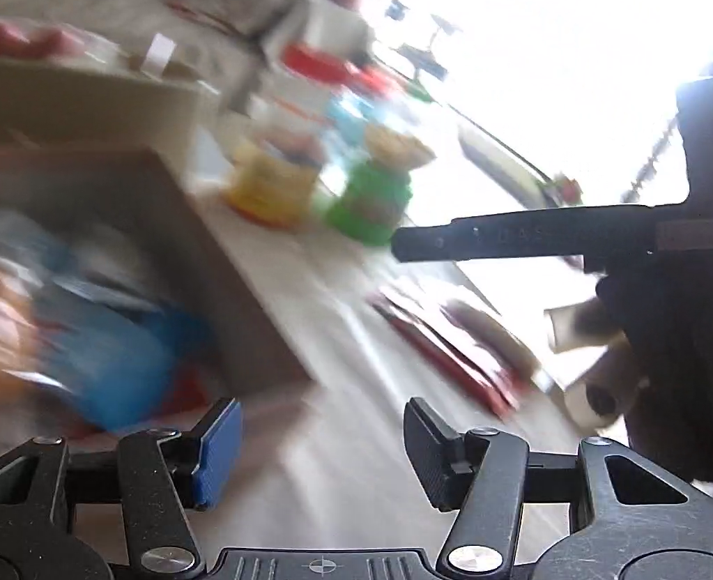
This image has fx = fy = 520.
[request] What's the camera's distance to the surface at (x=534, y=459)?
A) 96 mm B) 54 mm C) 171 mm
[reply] A
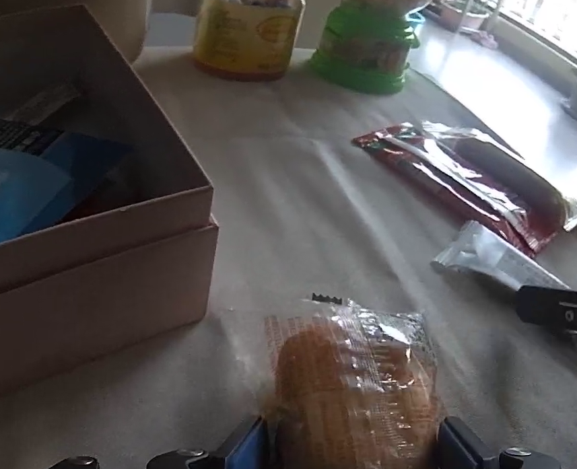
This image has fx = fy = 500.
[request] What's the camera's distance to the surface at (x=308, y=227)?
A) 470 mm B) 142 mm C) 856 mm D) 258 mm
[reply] D
